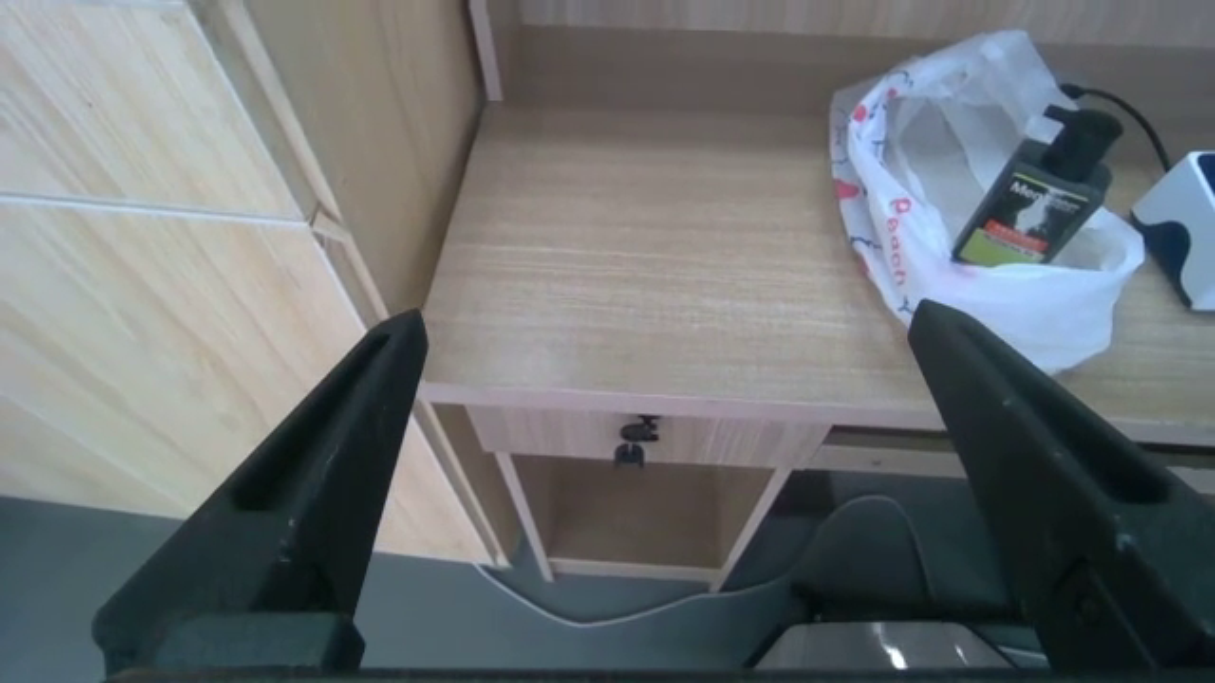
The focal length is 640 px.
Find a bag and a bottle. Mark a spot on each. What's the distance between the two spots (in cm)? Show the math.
Bag: pixel (931, 124), depth ~ 59.5 cm
Bottle: pixel (1045, 198), depth ~ 43.3 cm
Difference across the image ~ 11.1 cm
Depth difference = 59.5 - 43.3 = 16.2 cm
Distance = sqrt(difference across the image**2 + depth difference**2) = sqrt(11.1**2 + 16.2**2) = 19.6 cm
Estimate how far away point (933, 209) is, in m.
0.534
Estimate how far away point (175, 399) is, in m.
0.612
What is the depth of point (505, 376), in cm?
44.5
